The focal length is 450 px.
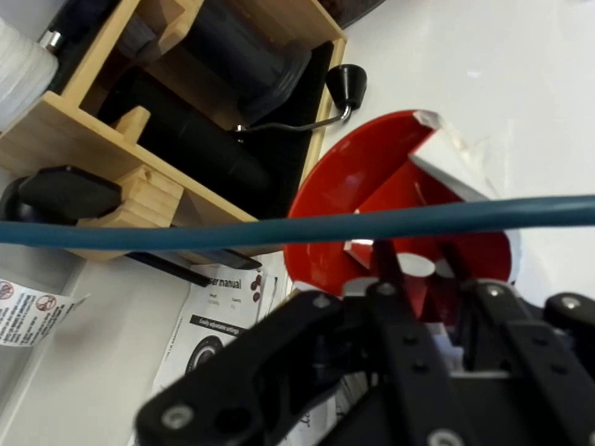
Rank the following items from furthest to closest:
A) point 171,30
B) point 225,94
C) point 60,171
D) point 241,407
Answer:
point 225,94 > point 171,30 > point 60,171 > point 241,407

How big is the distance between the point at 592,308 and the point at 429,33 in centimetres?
34.2

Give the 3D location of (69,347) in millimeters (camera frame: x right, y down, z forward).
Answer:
(-182, 100, 379)

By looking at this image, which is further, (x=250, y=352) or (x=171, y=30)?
(x=171, y=30)

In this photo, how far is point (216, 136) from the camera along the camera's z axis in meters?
0.36

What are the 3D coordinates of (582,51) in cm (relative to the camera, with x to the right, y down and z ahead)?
(18.0, -10.8, 27.6)

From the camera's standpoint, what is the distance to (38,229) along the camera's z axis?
18.7 cm

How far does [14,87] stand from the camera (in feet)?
0.93

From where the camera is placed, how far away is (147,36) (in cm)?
34.4

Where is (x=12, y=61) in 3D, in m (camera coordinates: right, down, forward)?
(-0.167, -0.095, 0.281)

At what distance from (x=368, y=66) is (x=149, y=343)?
327mm

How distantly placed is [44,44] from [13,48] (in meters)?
0.05

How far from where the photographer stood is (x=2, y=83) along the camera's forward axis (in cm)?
27.8

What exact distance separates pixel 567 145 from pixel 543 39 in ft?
0.32

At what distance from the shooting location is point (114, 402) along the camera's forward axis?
1.294 feet

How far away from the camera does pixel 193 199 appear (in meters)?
0.31

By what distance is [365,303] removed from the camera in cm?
12.6

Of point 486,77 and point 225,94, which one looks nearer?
point 486,77

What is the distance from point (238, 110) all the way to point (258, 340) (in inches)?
14.94

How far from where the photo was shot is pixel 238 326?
36.3 centimetres

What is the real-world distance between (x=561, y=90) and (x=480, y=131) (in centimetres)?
5.3

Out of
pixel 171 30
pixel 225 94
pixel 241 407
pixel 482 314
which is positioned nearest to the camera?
pixel 241 407

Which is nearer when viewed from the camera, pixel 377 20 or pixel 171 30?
pixel 171 30
